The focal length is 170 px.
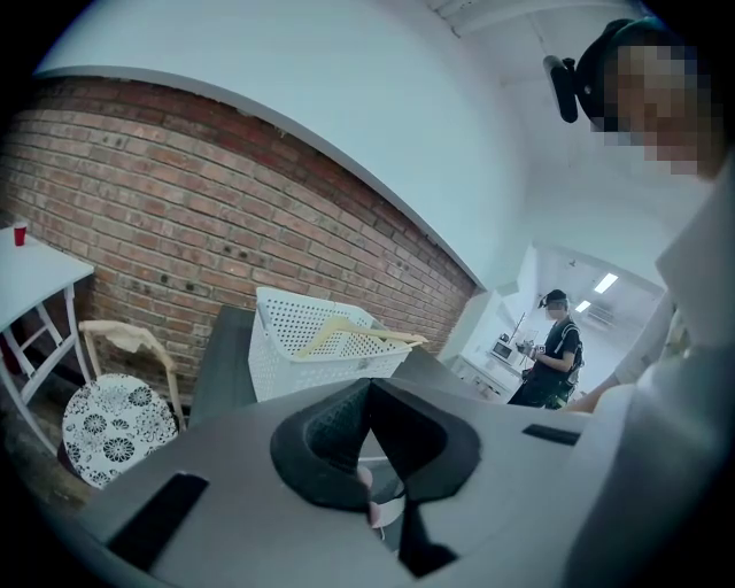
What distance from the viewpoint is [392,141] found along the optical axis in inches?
21.20

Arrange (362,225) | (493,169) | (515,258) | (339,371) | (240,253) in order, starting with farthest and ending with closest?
(515,258) → (493,169) → (362,225) → (240,253) → (339,371)

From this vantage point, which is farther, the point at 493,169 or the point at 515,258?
the point at 515,258

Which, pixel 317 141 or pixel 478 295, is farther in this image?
pixel 478 295

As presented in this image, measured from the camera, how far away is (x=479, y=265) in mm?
1253

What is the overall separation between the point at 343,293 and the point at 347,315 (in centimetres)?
27.7

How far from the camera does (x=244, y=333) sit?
487mm

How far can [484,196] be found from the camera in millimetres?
978

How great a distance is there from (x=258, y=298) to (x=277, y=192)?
0.449 m

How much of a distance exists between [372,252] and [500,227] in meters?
1.250

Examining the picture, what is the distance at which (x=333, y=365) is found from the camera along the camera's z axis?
26.3 cm

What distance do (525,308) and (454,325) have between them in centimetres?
298.3

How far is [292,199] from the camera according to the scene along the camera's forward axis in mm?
573

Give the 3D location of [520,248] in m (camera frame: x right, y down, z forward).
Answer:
(1.520, -0.449, 1.393)

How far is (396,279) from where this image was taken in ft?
3.310

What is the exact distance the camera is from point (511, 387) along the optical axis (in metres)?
1.139

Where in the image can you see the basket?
(311,346)

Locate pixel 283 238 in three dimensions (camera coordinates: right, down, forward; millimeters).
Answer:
(-333, -211, 610)
